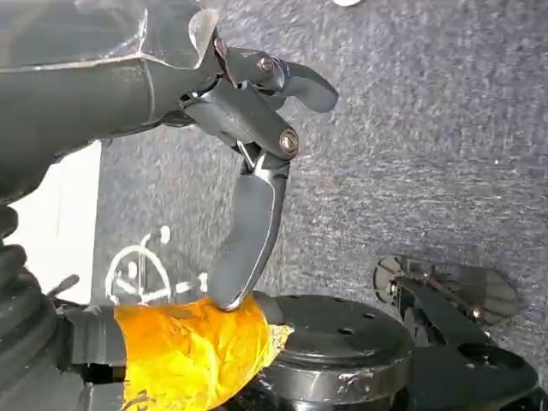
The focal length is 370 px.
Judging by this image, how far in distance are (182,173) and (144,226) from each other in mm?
249

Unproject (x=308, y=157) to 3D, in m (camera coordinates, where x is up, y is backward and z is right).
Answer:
(0.107, -0.831, 0.078)

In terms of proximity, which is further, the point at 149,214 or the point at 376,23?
the point at 149,214

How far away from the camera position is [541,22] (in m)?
0.581

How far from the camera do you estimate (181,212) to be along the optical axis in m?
1.095

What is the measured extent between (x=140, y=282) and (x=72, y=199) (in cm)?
41.6

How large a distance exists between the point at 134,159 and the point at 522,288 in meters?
1.121

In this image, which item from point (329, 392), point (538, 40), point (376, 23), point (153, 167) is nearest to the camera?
point (329, 392)

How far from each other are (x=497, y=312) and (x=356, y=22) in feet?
2.028

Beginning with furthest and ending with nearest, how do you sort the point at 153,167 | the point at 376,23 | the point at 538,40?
the point at 153,167, the point at 376,23, the point at 538,40

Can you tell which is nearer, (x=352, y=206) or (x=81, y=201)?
(x=352, y=206)

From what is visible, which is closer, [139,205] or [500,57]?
[500,57]

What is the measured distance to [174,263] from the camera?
43.86 inches

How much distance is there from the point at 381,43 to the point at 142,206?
864 millimetres

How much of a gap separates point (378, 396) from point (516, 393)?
0.132m

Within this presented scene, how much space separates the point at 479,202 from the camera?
2.073ft

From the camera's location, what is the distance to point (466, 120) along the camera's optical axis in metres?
0.643

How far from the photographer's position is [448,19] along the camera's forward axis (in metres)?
0.659

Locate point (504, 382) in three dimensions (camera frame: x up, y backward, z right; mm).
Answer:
(-126, -256, 164)

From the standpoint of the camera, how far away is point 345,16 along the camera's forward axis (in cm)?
77.4

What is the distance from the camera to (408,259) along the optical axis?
0.701 m

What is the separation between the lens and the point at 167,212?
1130 mm

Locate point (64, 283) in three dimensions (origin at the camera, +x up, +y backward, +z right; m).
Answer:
(-0.286, -1.336, -0.766)
